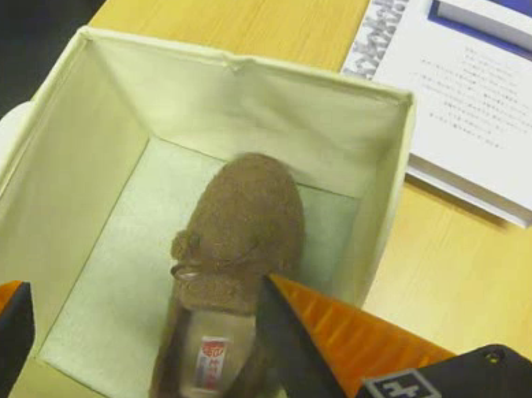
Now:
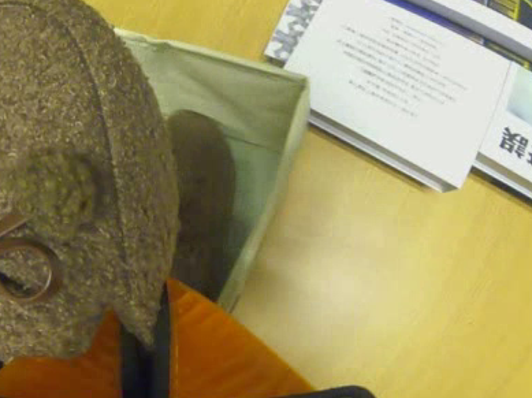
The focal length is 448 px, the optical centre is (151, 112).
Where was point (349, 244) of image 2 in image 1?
[429, 295]
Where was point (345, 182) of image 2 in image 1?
[423, 229]
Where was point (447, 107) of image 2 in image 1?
[530, 136]
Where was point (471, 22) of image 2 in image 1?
out of view
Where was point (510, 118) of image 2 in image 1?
out of view
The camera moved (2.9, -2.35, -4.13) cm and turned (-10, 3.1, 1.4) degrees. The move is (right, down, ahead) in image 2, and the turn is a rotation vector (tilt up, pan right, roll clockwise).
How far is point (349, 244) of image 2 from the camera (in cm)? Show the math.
Match in image 1: (429, 295)
Lens distortion: too large to triangulate
Depth ≈ 33.4 cm
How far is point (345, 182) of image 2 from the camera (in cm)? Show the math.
Match in image 1: (423, 229)
Lens distortion: too large to triangulate
Depth ≈ 35.2 cm
